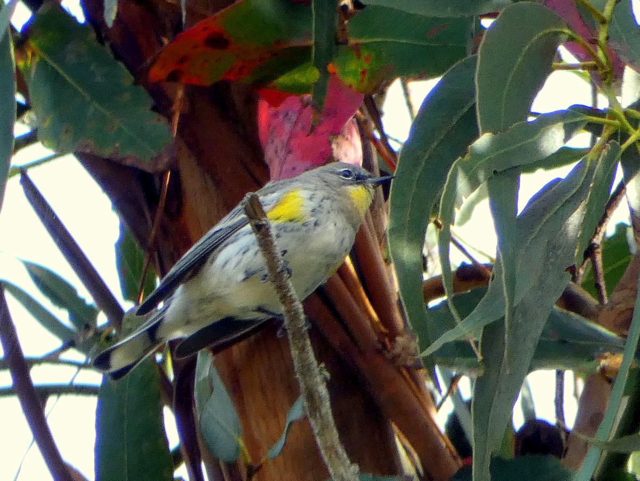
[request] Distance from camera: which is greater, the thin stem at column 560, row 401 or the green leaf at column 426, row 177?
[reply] the thin stem
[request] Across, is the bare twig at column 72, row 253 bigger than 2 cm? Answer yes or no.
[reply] no
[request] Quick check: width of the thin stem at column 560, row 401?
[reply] roughly 0.4 cm
